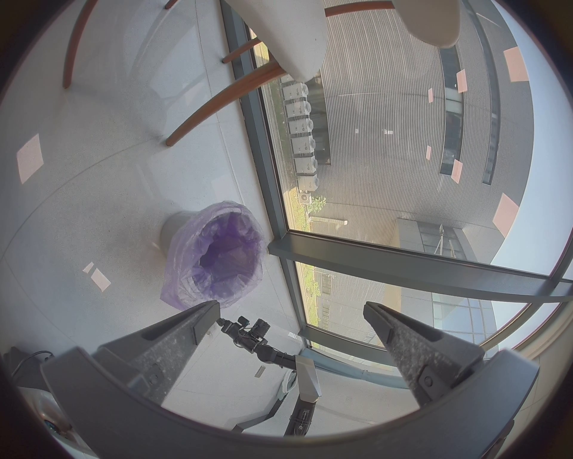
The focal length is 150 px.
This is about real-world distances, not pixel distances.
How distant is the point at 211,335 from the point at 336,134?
980mm

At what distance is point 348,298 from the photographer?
3.382 ft

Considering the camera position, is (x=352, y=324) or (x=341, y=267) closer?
(x=341, y=267)

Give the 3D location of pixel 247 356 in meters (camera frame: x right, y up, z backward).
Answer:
(-0.255, -0.815, -0.817)

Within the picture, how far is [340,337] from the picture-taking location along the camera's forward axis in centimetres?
146.1

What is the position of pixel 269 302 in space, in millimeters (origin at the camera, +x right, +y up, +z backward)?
(-114, -472, -958)

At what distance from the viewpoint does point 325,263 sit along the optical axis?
0.683m

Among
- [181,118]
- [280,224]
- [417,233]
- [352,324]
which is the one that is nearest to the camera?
[181,118]

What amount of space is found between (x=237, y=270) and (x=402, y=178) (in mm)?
639

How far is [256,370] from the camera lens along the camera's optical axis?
945 mm

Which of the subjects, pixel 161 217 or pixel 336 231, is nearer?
pixel 161 217

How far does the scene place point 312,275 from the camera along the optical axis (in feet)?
3.463

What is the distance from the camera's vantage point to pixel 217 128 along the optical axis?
0.453m

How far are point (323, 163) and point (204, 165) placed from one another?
448mm

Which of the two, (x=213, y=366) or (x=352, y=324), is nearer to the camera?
(x=213, y=366)

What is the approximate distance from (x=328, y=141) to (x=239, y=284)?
579mm

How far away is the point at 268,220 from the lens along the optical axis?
32.28 inches

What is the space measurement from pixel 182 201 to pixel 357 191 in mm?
639

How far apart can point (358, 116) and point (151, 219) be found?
2.360 ft

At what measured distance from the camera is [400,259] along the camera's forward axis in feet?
1.941

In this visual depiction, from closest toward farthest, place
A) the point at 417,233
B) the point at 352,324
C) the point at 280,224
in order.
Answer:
1. the point at 417,233
2. the point at 280,224
3. the point at 352,324

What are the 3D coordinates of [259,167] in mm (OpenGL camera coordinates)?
(-120, 273, -635)

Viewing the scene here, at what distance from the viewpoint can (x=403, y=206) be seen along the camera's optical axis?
0.528 meters
